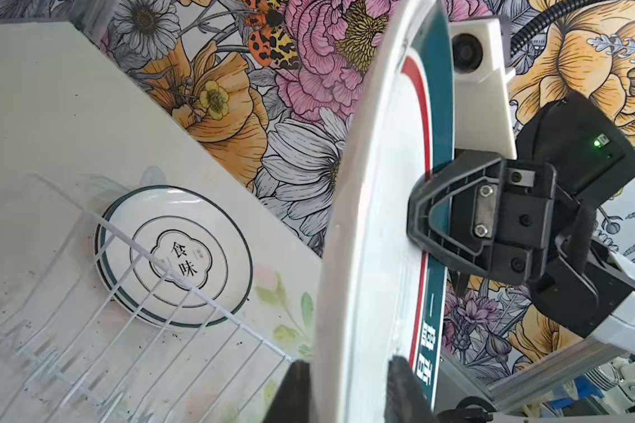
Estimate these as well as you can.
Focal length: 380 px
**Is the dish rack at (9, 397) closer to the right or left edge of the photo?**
left

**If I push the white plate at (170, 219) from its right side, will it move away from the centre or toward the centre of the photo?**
away from the centre

